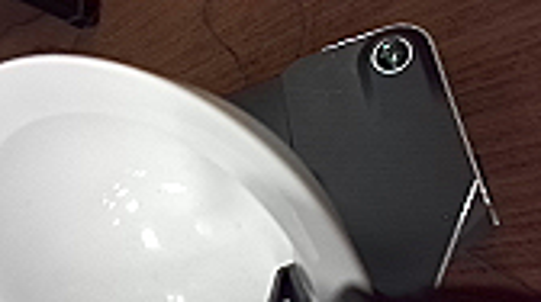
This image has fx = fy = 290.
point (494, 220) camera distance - 37 cm
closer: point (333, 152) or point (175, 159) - point (175, 159)
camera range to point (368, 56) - 44 cm
